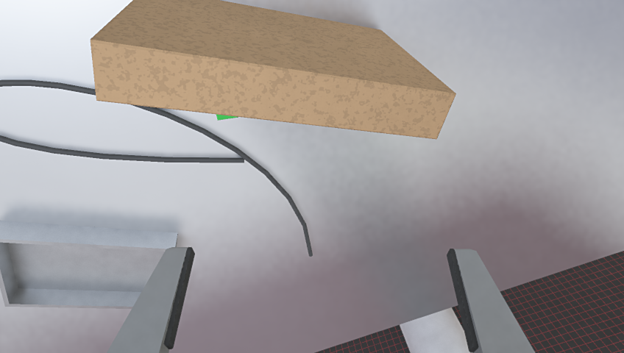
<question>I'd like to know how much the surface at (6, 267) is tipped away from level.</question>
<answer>about 90 deg</answer>
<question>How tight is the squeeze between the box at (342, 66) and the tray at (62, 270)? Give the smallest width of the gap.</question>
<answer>about 17.5 cm</answer>
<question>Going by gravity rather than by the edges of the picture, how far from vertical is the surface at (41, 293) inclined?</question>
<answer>about 1 deg</answer>
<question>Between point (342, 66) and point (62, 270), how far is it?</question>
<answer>about 32.0 cm</answer>
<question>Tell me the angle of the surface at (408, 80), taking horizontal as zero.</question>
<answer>about 90 deg</answer>
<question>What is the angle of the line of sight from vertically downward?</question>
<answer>about 36 deg</answer>
